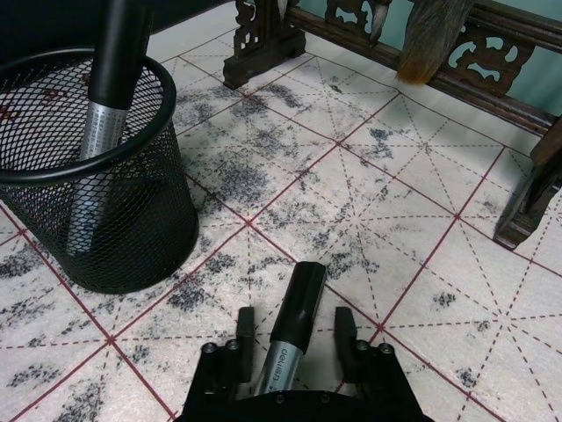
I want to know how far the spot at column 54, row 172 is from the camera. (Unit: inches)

The depth is 4.6in.

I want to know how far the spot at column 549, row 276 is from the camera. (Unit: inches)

The depth is 8.2in.

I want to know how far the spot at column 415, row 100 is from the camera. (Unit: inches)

The depth is 12.5in.

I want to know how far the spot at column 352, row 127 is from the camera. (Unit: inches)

The depth is 11.3in.

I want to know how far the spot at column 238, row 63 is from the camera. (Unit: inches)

The depth is 12.1in.

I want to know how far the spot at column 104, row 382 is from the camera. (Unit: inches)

The depth is 6.5in.

